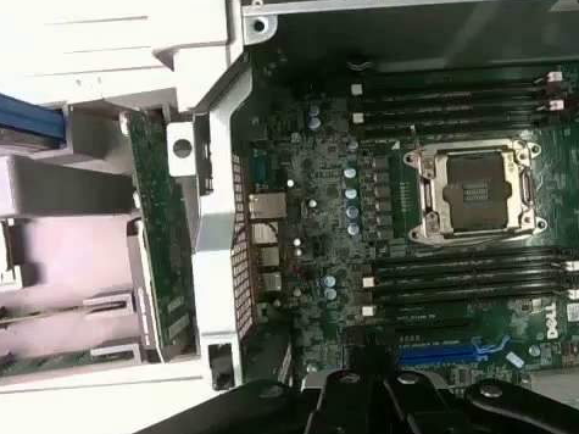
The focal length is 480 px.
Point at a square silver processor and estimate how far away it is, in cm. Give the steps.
Location: (474, 182)
Endpoints: (419, 196), (532, 187)
Span in the image = √((532 - 419)² + (196 - 187)²) = 113 px
True span ≈ 8.4 cm
Depth = focal length × true span / span in the image = 480 × 8.4 / 113 = 35.7 cm
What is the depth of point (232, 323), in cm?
20.4
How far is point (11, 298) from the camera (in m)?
0.361
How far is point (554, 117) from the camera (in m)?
0.343
